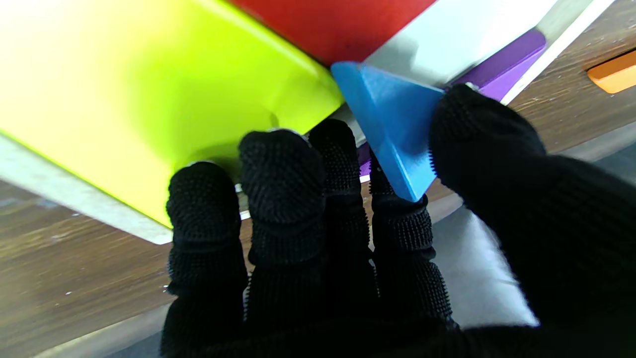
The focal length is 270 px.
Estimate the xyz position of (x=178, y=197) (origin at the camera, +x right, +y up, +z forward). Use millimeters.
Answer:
(-42, -6, 78)

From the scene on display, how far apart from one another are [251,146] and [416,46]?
0.180 ft

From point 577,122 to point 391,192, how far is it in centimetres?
27.0

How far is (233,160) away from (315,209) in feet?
0.094

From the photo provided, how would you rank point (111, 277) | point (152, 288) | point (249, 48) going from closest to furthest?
point (249, 48) → point (111, 277) → point (152, 288)

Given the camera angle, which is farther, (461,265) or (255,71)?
(461,265)

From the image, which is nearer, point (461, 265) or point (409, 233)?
point (409, 233)

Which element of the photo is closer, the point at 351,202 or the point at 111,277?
the point at 351,202

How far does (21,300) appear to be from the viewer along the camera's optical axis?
0.152 m

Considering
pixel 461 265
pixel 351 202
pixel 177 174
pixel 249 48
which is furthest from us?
pixel 461 265

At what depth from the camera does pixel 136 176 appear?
0.234 ft

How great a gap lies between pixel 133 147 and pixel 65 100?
0.056ft

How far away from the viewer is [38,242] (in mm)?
105

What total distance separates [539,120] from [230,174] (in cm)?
22.5

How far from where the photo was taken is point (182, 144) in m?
0.066

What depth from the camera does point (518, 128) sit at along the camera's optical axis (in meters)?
0.063

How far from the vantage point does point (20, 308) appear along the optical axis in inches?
6.50

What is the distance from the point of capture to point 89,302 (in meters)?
0.206

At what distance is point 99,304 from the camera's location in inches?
8.77

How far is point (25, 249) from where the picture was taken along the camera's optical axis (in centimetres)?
10.6

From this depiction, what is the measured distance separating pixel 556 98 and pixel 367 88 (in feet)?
0.576

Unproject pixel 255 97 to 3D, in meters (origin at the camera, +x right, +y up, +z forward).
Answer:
(-0.015, 0.018, 0.060)

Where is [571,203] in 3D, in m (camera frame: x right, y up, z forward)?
(0.044, -0.005, 0.048)
